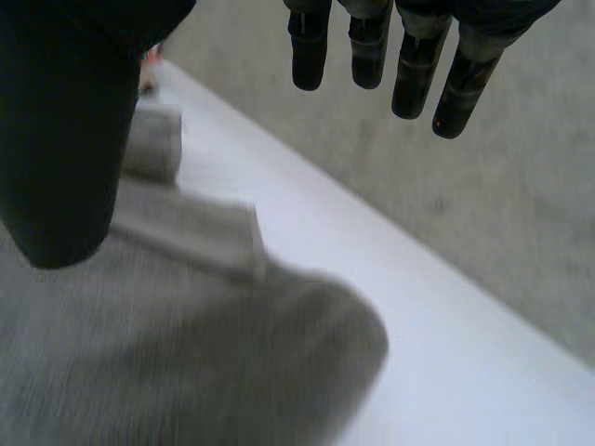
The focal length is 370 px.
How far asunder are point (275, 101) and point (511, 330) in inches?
23.10

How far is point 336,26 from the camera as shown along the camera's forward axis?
26.71 inches

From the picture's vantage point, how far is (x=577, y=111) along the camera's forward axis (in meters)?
0.505

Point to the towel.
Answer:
(187, 363)

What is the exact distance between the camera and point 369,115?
663 millimetres

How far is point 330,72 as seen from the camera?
2.277 feet

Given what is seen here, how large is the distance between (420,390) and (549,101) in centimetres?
47.0

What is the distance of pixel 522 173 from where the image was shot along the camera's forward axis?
21.57 inches

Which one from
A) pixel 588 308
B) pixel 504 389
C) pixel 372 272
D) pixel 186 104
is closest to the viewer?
pixel 504 389

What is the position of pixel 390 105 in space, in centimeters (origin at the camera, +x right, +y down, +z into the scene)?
(16.8, -20.1, 64.3)

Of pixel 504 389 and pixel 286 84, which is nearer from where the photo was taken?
pixel 504 389

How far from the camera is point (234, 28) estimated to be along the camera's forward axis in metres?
0.802

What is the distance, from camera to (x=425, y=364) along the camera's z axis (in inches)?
12.35

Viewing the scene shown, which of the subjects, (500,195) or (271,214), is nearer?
(271,214)

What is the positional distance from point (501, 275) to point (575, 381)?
168 millimetres

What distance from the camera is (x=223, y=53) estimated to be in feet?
2.708

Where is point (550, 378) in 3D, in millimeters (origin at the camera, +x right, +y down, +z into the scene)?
(298, 185, 422)

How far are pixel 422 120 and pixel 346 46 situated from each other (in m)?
0.201
